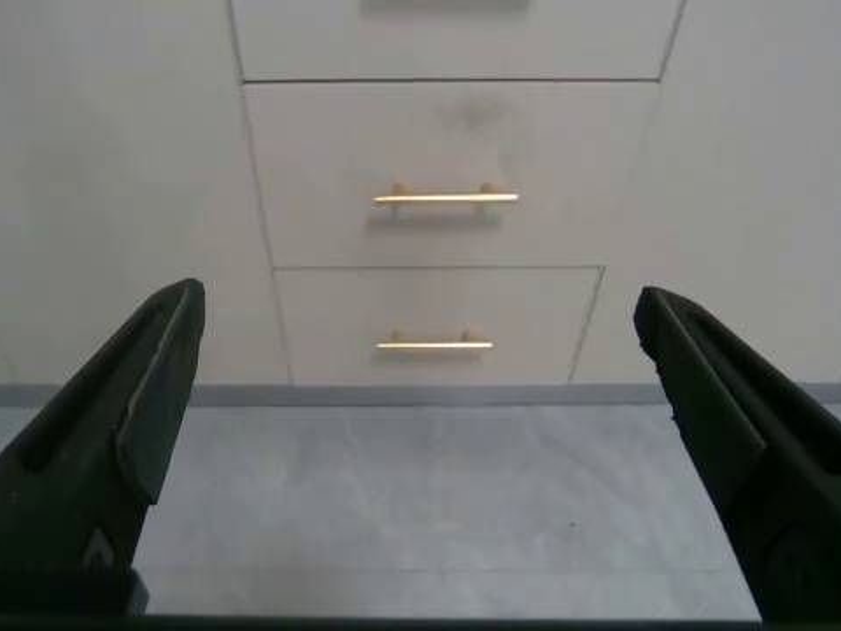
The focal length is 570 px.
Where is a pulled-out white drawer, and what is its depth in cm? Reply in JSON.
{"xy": [535, 139], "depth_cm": 56.6}
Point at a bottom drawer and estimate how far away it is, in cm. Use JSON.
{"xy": [519, 307], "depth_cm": 71.0}
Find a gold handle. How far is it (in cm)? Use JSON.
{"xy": [487, 195], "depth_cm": 60.6}
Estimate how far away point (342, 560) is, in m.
0.73
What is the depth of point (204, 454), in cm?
83.5
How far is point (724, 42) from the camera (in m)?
0.50
